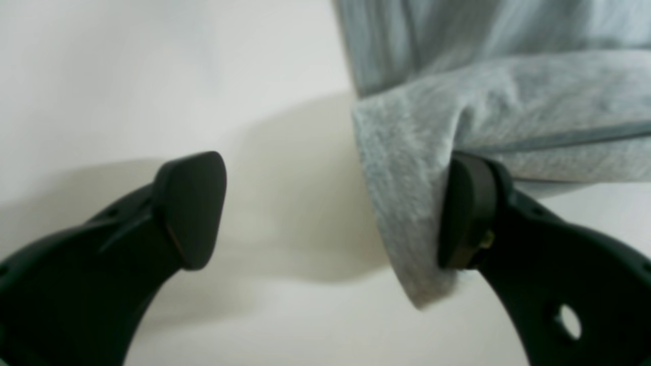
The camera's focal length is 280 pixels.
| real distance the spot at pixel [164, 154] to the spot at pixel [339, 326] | 6 inches |
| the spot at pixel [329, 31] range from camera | 5 inches |
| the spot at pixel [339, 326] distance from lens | 7 inches |
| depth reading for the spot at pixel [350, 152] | 6 inches |
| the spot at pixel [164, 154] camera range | 6 inches |
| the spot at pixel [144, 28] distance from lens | 5 inches |
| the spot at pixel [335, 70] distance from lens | 5 inches |
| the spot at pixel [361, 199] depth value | 6 inches |
